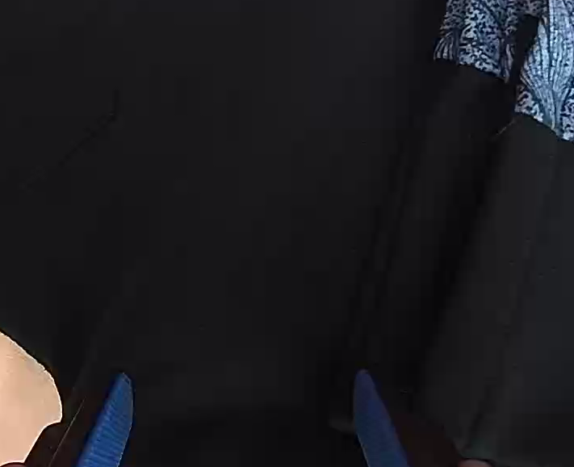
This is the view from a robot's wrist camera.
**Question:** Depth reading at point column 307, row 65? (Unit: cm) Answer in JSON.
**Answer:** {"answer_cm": 15.1}

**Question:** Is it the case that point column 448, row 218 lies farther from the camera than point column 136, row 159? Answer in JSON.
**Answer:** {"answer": false}

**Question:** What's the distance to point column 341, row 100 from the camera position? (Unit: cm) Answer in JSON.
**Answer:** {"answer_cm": 14.5}

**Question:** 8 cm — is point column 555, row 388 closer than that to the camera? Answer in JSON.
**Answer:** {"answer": false}

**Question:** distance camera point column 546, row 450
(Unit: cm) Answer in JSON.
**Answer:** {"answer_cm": 10.9}

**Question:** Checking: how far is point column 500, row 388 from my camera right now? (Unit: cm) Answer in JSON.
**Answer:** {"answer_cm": 11.2}

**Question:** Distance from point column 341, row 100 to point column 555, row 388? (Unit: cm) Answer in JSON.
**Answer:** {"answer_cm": 10.1}

